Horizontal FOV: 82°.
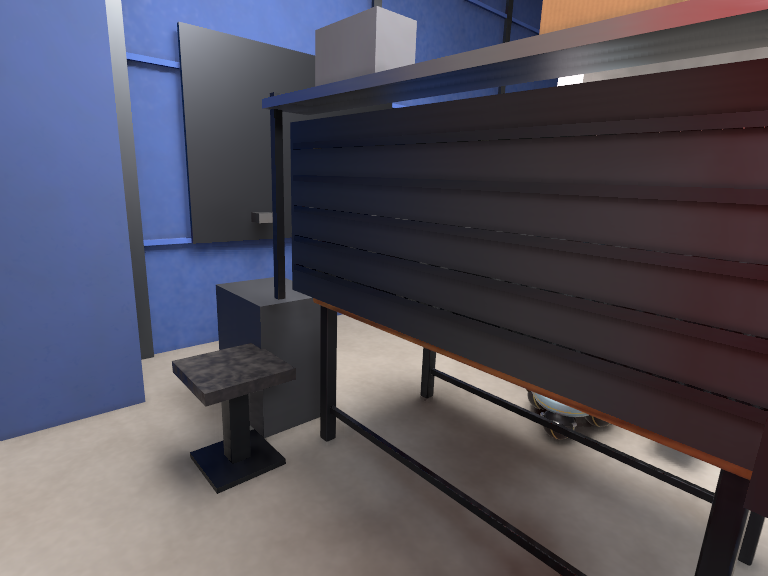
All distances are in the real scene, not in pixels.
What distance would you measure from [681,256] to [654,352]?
0.801 feet

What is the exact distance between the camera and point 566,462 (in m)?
2.40

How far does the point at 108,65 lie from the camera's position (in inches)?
93.73

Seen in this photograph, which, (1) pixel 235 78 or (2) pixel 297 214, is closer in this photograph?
(2) pixel 297 214

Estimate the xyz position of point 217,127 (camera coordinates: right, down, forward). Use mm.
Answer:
(-1314, -1267, 3490)

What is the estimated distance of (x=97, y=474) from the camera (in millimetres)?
2166

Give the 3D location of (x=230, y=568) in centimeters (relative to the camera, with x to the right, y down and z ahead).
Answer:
(-58.2, 106.3, 167.6)

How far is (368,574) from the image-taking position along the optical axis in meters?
1.67

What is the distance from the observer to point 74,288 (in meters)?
2.48

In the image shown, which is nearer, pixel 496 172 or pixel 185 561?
pixel 496 172

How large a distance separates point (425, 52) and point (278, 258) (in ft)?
12.55

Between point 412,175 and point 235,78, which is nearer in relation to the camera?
point 412,175

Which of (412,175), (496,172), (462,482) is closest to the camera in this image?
(496,172)

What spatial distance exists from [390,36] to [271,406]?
194.3cm

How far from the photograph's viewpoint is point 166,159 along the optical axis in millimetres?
3384

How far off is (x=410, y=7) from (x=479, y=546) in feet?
16.05

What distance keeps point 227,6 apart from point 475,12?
3.15 meters

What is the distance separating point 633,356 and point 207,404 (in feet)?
5.33

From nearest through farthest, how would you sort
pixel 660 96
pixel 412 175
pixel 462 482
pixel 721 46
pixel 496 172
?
pixel 721 46 < pixel 660 96 < pixel 496 172 < pixel 412 175 < pixel 462 482

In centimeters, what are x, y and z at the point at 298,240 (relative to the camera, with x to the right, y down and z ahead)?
(-43.3, -24.0, 223.8)

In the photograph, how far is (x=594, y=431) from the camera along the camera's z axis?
2.71m

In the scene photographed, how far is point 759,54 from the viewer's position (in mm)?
5620

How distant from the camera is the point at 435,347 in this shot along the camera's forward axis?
172.3cm
